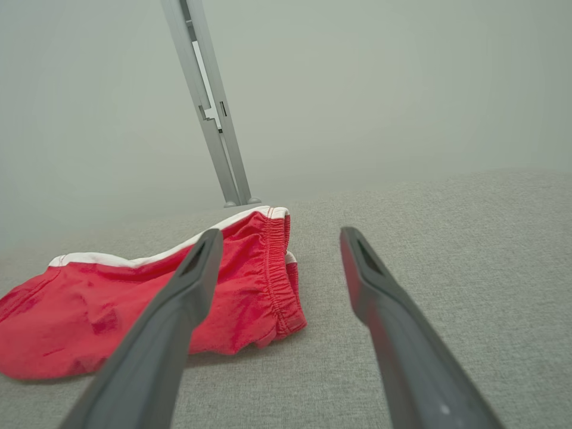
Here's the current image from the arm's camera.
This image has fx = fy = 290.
the surface at [75, 296]/the surface at [363, 381] farther from lens - The surface at [75, 296]
the surface at [520, 322] camera distance - 21.9 cm
camera-nearest of the surface at [510, 255] and the surface at [311, 183] - The surface at [510, 255]
lens-to-surface at [540, 120] distance - 71.0 cm
